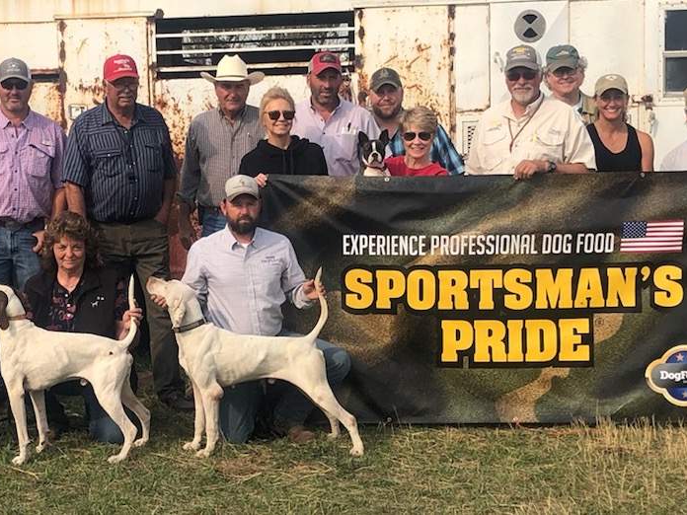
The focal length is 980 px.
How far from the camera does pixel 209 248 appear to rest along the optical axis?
5331mm

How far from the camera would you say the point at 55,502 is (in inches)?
176

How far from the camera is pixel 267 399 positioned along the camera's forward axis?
5590mm

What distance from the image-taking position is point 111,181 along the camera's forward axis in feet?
19.6

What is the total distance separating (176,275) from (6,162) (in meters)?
1.86

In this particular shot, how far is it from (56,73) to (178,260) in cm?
169

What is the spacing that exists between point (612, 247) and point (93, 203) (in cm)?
313

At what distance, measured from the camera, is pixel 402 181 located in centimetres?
570

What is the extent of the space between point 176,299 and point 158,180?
1.41 m

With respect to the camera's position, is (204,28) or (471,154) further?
(204,28)

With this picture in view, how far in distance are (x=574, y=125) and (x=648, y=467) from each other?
77.9 inches

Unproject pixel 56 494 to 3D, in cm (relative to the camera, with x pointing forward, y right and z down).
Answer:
(457, -135, 112)

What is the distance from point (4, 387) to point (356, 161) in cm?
271

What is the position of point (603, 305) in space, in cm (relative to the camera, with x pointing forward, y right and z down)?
(571, 149, 27)

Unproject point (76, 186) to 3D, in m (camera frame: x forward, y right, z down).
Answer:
(5.98, -1.65, -0.44)

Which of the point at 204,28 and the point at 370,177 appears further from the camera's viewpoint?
the point at 204,28

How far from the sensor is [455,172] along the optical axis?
6.27m

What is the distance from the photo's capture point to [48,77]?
7.32 m

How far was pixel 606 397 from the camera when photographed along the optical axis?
5713 millimetres

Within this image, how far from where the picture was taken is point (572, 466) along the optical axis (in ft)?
16.1

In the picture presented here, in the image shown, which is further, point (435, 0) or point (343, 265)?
point (435, 0)
